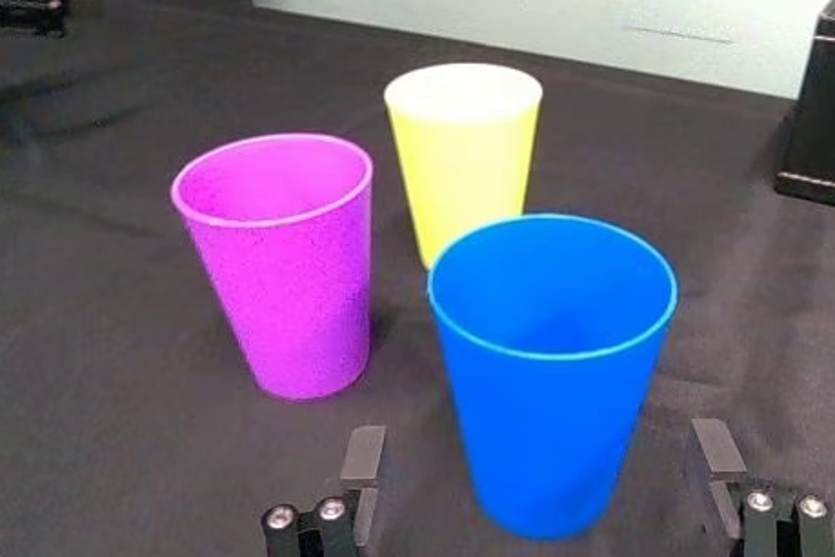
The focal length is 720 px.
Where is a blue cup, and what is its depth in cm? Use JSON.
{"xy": [553, 364], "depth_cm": 15.9}
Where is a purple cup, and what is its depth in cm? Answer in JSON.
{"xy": [282, 261], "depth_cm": 21.6}
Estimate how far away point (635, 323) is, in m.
0.205
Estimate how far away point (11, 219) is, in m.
0.370
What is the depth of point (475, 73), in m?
0.318
